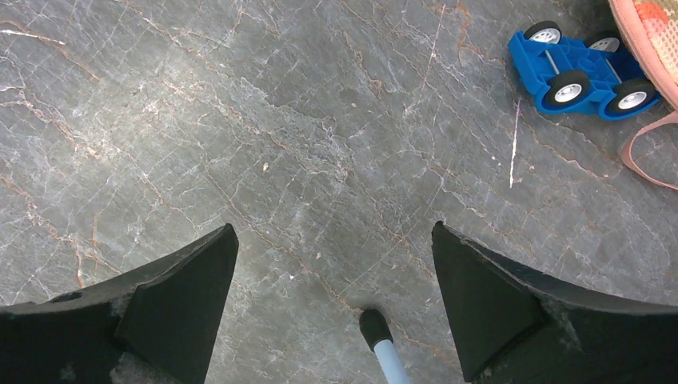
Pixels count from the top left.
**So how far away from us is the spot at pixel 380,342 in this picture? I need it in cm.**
23.2

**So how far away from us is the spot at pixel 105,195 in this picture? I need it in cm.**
22.1

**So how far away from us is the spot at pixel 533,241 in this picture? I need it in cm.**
27.6

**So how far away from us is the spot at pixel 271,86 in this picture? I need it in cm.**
23.1

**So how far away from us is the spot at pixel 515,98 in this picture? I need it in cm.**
26.1

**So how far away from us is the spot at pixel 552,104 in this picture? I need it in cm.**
22.3

